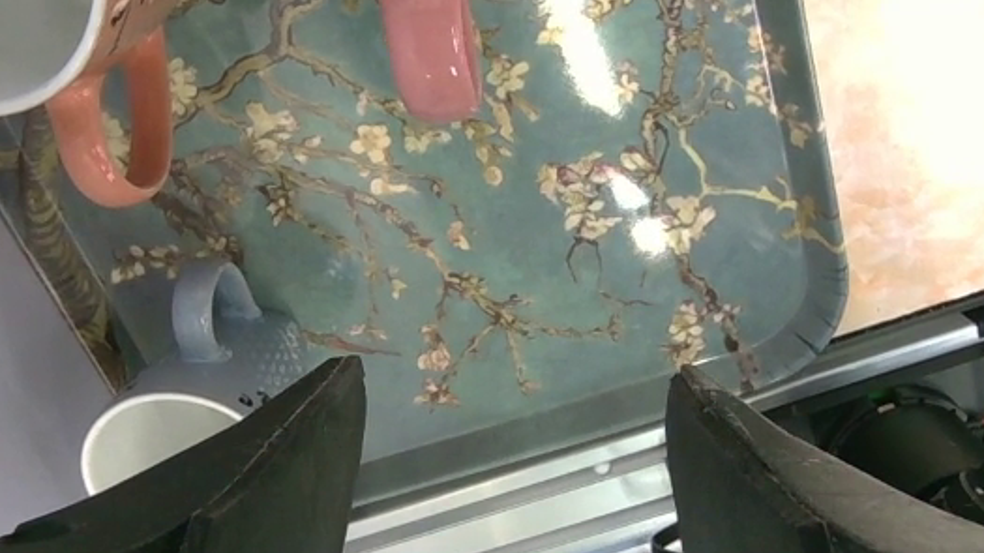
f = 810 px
With respect to the grey mug at (238, 360), does a leftward slide of the gripper in the camera image move it toward it or away from it?
toward it
On which side should I place a label so it stays clear of the grey mug at (238, 360), left or right?
right
